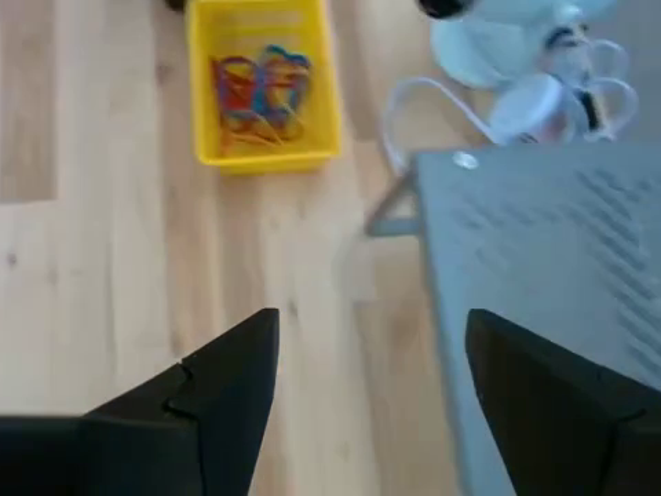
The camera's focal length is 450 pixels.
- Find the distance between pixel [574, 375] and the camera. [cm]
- 7.0 centimeters.
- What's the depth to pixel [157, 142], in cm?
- About 40.5 centimeters.
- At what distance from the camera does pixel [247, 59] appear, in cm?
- Roughly 41.3 centimeters from the viewpoint.
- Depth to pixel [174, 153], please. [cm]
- Pixel [174, 153] sits about 40.4 centimeters away.
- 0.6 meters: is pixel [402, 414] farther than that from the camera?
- no
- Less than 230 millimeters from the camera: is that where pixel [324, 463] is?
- no
